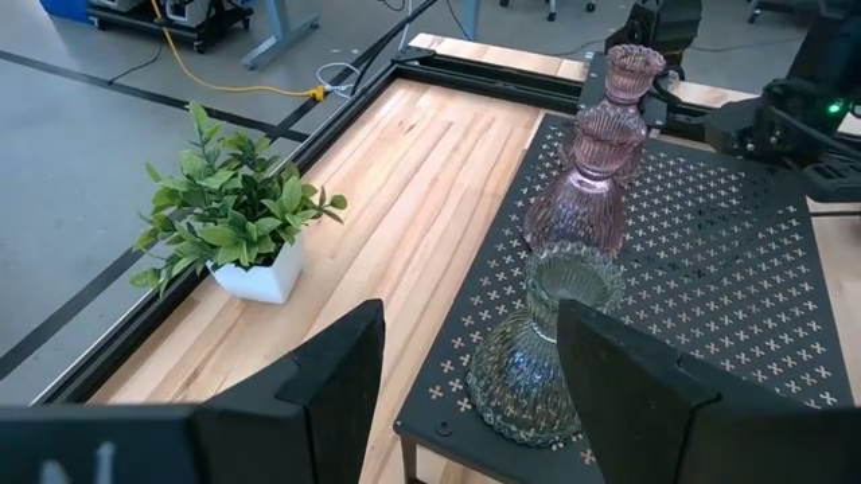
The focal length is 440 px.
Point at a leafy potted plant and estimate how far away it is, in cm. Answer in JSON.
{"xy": [244, 207], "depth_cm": 35.2}
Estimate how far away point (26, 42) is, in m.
2.883
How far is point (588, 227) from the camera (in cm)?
28.7
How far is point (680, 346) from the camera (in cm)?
25.8
